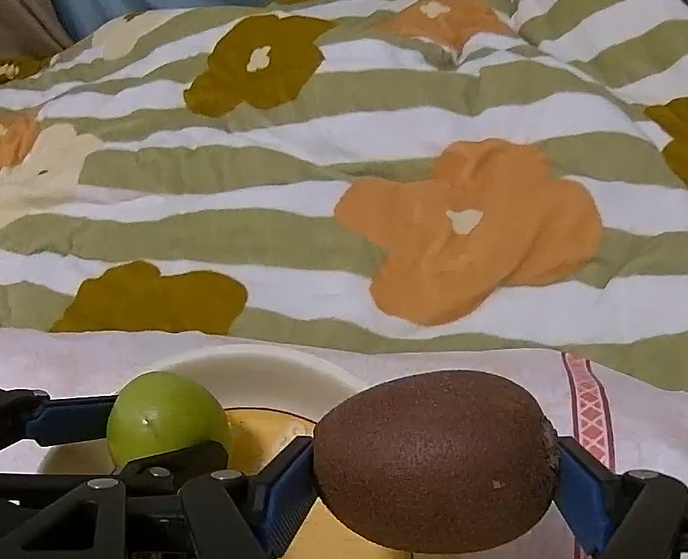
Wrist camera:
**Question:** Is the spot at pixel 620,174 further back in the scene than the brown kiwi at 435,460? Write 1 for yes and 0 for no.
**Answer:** 1

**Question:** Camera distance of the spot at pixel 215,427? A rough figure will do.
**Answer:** I'd estimate 228 mm.

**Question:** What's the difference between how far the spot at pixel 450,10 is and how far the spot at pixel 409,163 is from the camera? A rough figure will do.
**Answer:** The spot at pixel 450,10 sits 243 mm further back.

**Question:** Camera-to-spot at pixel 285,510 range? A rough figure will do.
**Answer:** 109 mm from the camera.

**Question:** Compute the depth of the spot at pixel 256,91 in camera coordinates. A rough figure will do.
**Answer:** 799 mm, roughly.

